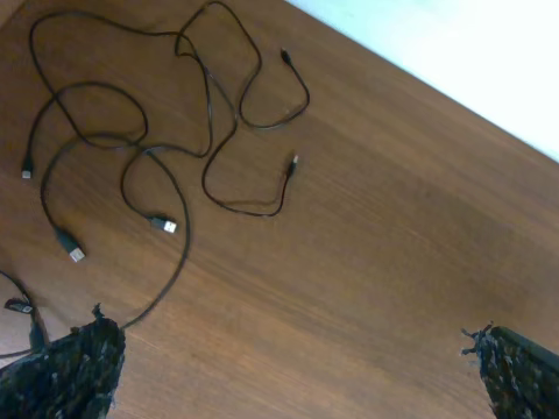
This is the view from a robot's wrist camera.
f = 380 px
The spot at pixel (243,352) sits 47.8 cm from the camera.
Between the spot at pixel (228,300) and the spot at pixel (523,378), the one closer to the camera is the spot at pixel (523,378).
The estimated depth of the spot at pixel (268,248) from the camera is 50.8 cm.
